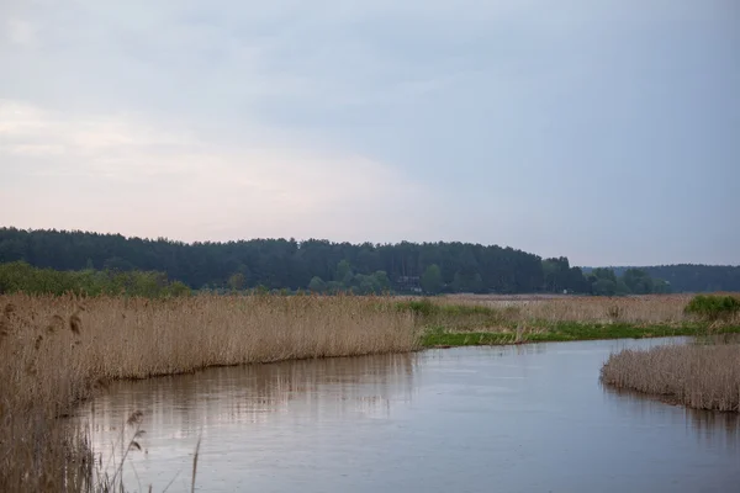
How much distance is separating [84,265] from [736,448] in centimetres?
6593

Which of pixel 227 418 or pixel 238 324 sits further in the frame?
pixel 238 324

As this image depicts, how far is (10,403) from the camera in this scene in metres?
10.1

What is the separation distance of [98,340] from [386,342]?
987 centimetres

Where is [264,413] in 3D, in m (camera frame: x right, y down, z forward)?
(-1.74, 2.75, 14.40)

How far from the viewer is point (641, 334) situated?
3412 centimetres

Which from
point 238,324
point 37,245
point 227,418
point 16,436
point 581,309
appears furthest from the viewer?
point 37,245

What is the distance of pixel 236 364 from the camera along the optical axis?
22.2m

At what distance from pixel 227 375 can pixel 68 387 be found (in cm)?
594

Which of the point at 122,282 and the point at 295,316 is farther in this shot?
the point at 122,282

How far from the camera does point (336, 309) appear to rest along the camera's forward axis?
2588 cm

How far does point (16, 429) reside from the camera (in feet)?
25.5

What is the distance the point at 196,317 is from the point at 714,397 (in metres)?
12.5

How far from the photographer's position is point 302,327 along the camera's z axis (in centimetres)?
2436

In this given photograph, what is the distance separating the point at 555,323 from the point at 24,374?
2915 centimetres

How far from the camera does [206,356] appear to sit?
2152 cm

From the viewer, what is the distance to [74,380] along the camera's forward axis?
15.3 metres

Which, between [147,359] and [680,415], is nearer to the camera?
[680,415]

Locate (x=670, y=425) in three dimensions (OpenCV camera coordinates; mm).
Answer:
(4535, 2710, 13195)

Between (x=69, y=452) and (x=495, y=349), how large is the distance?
68.5ft

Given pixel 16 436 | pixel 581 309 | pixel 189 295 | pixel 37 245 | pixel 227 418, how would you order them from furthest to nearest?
pixel 37 245, pixel 581 309, pixel 189 295, pixel 227 418, pixel 16 436

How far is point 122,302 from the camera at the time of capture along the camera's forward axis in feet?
70.2

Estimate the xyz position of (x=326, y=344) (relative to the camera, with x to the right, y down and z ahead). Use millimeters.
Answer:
(-1225, 2744, 24453)
